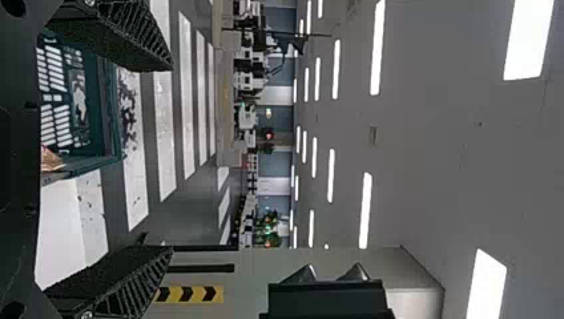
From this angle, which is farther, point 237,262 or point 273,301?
point 237,262

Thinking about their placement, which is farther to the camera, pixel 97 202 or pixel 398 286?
pixel 398 286

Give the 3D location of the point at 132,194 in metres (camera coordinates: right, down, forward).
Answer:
(-1.289, 0.316, 2.471)

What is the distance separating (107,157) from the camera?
44.8cm

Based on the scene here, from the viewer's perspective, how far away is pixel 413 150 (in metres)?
3.070

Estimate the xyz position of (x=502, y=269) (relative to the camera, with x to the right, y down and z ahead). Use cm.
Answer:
(143.4, 72.6, 186.3)

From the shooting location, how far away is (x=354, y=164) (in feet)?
16.566

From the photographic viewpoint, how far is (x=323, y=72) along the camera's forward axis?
24.859 feet

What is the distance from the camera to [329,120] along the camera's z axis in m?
7.088

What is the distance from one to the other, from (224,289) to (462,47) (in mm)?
2797

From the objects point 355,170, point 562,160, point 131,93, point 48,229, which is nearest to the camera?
point 48,229

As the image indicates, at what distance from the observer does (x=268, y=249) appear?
316.1cm

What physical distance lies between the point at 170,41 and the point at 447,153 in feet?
10.415

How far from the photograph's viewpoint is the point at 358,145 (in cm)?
485.1

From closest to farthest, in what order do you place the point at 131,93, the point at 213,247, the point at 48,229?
the point at 48,229
the point at 131,93
the point at 213,247

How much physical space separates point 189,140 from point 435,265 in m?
3.459

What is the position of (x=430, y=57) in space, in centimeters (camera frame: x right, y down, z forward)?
(142.5, -96.8, 275.6)

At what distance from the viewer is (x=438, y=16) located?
8.658 feet

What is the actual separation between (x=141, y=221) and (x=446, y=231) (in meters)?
2.723

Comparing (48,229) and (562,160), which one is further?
(562,160)

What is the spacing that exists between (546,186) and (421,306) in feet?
4.799

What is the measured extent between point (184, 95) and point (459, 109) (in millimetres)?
3281

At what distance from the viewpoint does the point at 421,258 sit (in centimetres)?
287.6
